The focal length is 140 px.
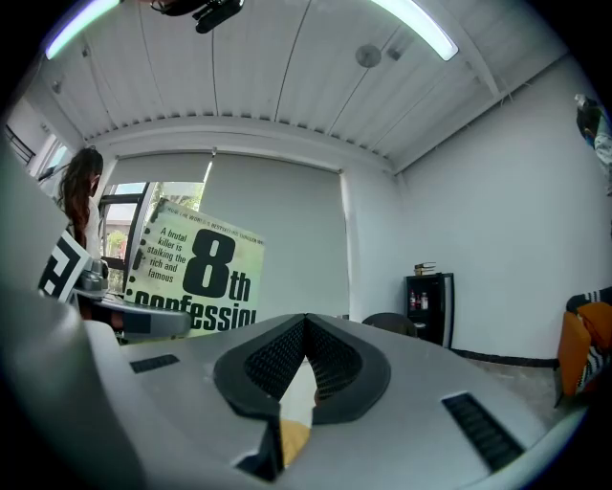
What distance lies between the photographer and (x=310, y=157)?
72.77 inches

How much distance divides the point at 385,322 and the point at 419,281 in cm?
61.4

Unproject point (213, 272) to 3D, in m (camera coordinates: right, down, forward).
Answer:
(-0.137, 0.041, 0.193)

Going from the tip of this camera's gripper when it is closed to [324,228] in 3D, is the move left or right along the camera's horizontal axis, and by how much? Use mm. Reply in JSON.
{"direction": "right", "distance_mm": 241}

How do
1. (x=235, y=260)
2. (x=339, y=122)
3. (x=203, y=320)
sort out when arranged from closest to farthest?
(x=203, y=320) → (x=235, y=260) → (x=339, y=122)

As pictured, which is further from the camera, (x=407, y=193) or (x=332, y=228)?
(x=407, y=193)

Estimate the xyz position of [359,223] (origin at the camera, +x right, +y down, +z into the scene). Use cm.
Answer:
(66.3, -26.9, 175.5)

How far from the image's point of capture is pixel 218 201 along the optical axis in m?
1.482

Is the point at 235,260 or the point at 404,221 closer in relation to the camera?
the point at 235,260

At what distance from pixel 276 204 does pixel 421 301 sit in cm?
207.6

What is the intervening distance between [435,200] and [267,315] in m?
2.688

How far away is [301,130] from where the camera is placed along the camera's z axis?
5.545 feet

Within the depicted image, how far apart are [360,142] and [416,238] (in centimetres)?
173.3

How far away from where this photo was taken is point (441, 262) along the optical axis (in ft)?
5.118

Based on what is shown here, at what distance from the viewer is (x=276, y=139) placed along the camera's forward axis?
65.80 inches

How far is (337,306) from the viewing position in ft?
5.449

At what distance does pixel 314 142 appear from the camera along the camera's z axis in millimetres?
1724

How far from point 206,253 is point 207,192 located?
1.731 metres

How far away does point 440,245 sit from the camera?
1590 mm

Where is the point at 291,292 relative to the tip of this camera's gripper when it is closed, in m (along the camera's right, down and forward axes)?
(-0.157, 0.462, 1.424)

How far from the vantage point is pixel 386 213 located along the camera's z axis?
6.502 feet

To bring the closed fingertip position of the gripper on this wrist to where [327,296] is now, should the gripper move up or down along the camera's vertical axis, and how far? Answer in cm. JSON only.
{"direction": "down", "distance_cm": 55.2}

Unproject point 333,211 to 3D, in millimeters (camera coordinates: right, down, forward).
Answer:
(366, -447, 1928)

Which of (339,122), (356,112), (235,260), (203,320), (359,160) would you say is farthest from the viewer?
(359,160)

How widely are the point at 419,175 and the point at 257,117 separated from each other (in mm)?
2565

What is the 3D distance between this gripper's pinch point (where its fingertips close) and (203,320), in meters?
0.158

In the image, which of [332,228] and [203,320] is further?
[332,228]
